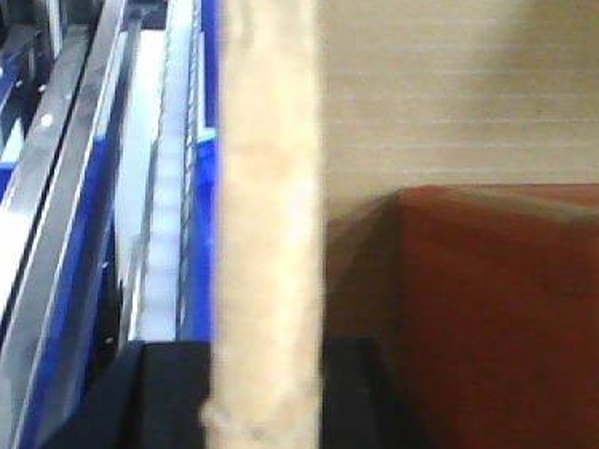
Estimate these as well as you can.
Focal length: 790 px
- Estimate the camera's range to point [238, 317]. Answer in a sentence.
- The camera sees point [238, 317] at a depth of 8.2 centimetres.
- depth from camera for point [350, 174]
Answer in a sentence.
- The camera sees point [350, 174] at a depth of 27.3 centimetres.
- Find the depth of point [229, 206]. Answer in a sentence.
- Point [229, 206] lies at roughly 8.2 centimetres from the camera.
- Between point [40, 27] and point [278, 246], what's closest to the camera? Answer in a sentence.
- The nearer to the camera, of point [40, 27] and point [278, 246], is point [278, 246].
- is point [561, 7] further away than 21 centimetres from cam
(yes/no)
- Yes.
